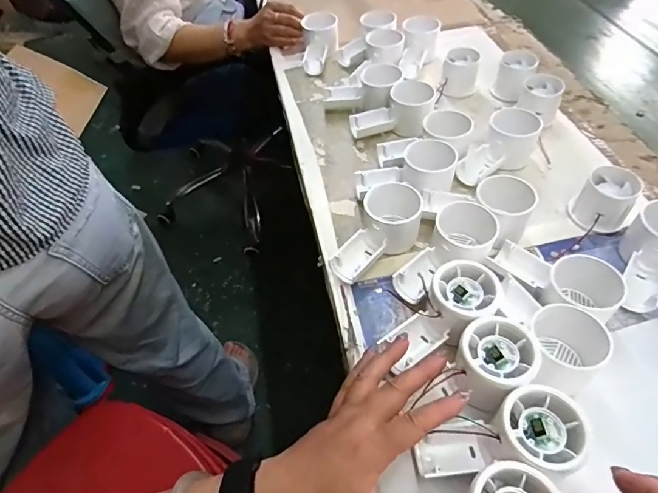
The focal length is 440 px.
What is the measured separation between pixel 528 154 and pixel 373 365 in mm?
343

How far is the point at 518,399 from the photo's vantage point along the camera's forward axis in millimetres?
312

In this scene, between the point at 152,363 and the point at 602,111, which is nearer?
the point at 602,111

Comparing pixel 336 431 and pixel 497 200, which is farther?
pixel 497 200

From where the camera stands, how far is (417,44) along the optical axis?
0.692m

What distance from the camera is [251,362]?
1.147 metres

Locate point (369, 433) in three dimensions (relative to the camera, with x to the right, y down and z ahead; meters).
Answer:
(0.028, 0.128, 0.298)

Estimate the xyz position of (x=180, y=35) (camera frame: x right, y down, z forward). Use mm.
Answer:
(-278, -394, 813)

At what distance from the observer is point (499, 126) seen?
1.718ft

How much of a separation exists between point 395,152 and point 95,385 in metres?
1.002

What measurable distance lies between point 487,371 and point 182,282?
3.820 ft

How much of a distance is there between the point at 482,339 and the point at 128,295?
1.699 feet

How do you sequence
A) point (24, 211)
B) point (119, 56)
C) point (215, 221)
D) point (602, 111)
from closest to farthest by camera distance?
point (24, 211) → point (602, 111) → point (119, 56) → point (215, 221)

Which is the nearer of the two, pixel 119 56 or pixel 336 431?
pixel 336 431

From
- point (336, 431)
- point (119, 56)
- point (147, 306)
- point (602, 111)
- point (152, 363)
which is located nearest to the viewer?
point (336, 431)

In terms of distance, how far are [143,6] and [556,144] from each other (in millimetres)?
753

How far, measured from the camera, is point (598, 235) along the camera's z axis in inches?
18.48

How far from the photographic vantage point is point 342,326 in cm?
41.7

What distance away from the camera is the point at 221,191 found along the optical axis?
4.880 ft

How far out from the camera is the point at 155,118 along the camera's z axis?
3.514 ft

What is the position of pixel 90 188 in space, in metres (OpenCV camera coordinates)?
(-0.275, -0.067, 0.502)

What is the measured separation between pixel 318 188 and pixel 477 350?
0.281m

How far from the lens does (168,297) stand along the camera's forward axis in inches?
28.74
